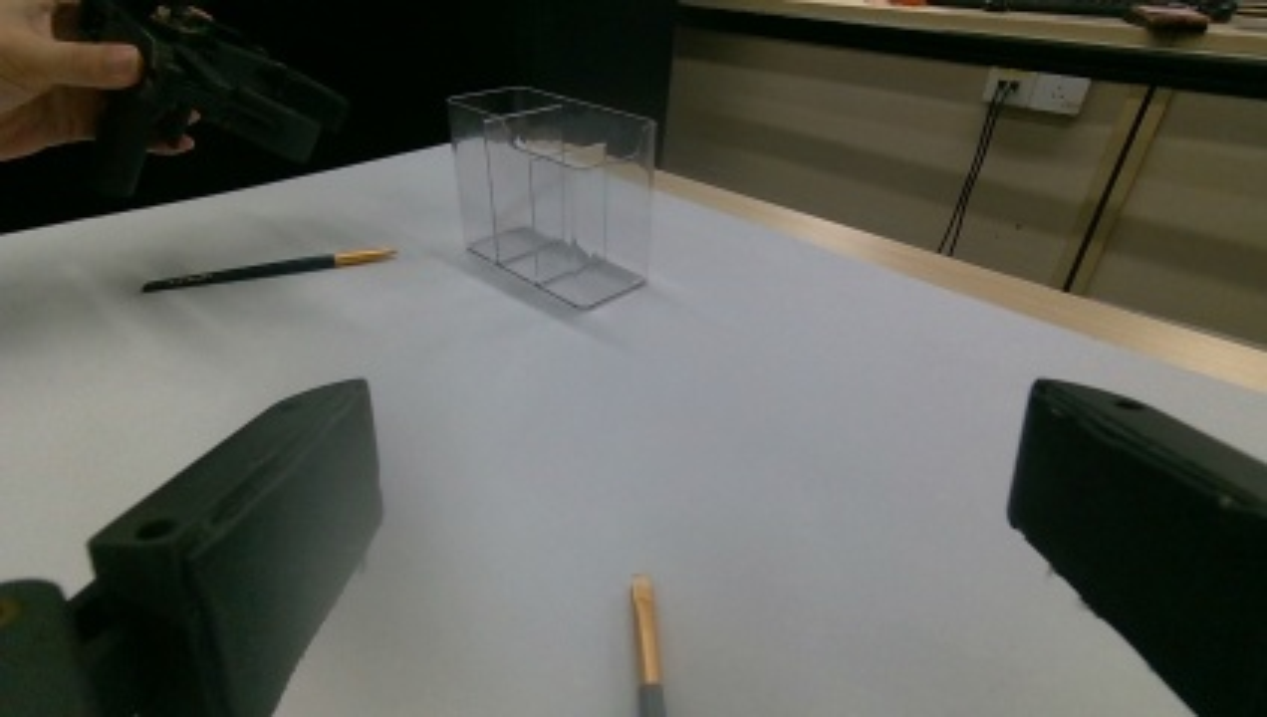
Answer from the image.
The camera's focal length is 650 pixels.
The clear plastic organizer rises 0.09 meters from the table.
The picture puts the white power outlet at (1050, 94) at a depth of 1.22 meters.
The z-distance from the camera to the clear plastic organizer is 0.36 meters.
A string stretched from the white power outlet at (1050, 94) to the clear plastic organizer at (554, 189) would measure 1.28 meters.
